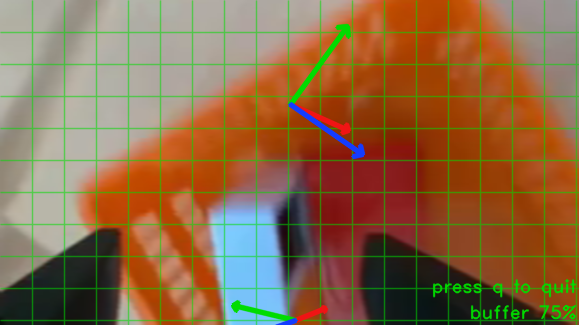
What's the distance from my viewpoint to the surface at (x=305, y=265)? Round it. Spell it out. eighteen centimetres
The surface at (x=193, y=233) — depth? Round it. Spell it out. eighteen centimetres
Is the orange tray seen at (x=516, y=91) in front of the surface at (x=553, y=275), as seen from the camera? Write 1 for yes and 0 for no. 1
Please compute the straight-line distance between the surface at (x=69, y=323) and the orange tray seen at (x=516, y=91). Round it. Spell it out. eleven centimetres
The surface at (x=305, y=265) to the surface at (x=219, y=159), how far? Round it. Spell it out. four centimetres
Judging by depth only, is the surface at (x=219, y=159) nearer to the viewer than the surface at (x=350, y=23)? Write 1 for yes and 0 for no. 0
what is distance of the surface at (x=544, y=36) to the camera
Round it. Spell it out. nineteen centimetres
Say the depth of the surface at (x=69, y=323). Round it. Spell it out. seven centimetres
